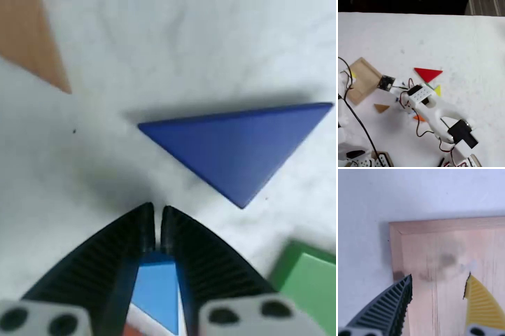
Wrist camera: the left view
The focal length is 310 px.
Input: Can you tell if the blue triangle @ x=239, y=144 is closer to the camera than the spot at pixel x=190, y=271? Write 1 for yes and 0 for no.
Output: 0
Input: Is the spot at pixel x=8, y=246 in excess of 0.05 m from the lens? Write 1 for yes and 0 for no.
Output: 1
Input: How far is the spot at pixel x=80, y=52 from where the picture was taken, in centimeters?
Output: 10.4 cm
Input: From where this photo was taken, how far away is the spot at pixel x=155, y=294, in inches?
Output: 5.0 in
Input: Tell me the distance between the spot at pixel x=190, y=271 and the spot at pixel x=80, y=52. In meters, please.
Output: 0.078 m
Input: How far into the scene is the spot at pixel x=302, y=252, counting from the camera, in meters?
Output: 0.125 m
